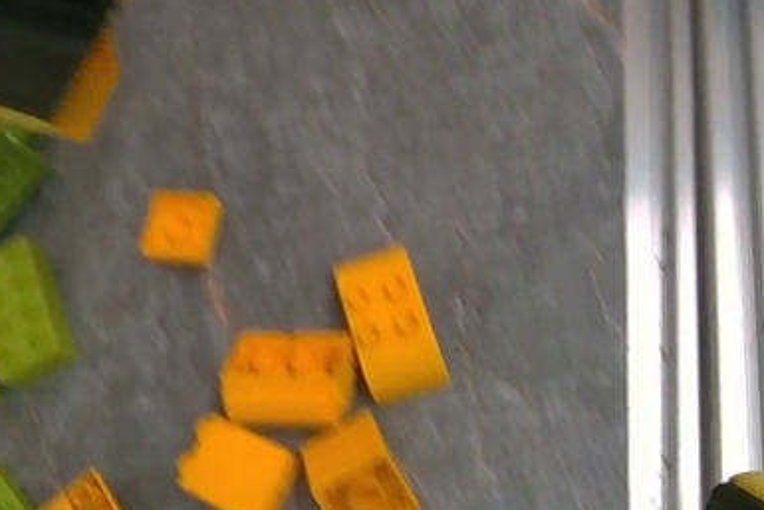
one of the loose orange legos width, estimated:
2.1 in
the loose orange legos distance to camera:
12.0 in
